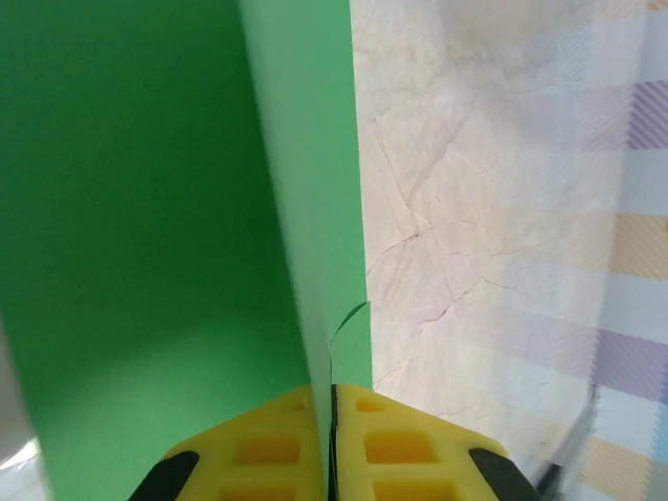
Operator: Please report the distance between the lens and the spot at pixel <642, 23>. Tell me briefly.
Robot: 478 mm from the camera.
Operator: Let me know the depth of the spot at pixel <257, 190>. Tell me briefly.
Robot: It's 120 mm away.
Operator: Pick the farther one: the spot at pixel <470, 210> or the spot at pixel <319, 182>. Tell me briefly.
Robot: It would be the spot at pixel <470, 210>.
Operator: Range to the spot at pixel <182, 30>? Tell me briefly.
Robot: The depth is 97 mm.
Operator: From where the camera stands, is the spot at pixel <572, 54> or the spot at pixel <529, 394> closer? Tell me briefly.
Robot: Looks like the spot at pixel <572, 54>.
Operator: Find the distance between the spot at pixel <529, 394> and the spot at pixel <182, 30>. Tell me briefly.
Robot: Roughly 381 mm.
